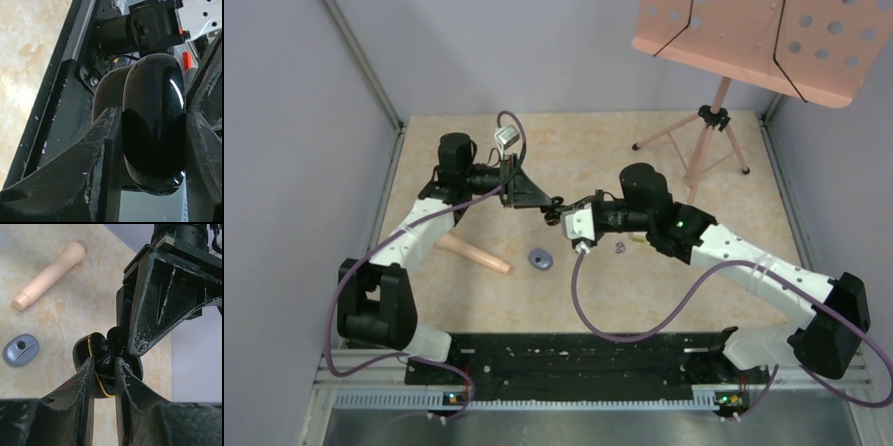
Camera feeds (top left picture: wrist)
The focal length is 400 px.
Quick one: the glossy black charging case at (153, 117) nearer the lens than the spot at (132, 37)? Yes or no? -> yes
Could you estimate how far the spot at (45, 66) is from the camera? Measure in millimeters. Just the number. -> 535
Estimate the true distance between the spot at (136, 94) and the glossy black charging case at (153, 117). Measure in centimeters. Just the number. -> 1.0
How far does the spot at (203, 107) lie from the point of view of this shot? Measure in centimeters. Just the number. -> 16.4
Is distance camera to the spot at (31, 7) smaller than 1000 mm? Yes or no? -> yes
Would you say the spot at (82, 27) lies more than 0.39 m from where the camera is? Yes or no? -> yes
